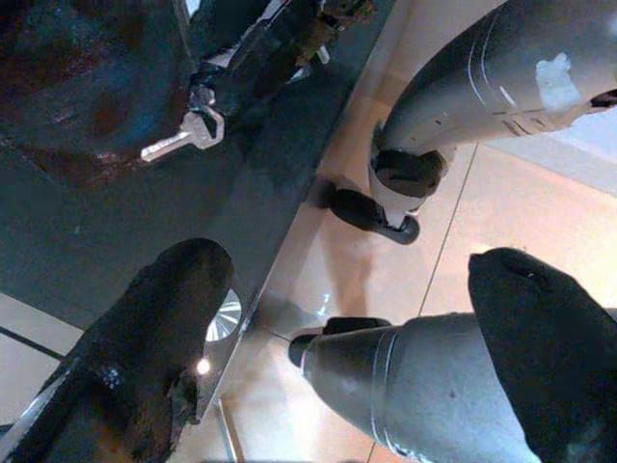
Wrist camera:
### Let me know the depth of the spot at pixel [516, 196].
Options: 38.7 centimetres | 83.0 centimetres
83.0 centimetres

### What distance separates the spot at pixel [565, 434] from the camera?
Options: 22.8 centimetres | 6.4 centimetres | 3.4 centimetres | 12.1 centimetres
6.4 centimetres

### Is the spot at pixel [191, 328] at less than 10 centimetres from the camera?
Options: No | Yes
Yes

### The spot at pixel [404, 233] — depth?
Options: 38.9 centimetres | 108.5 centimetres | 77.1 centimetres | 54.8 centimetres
77.1 centimetres

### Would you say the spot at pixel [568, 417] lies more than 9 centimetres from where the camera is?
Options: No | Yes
No

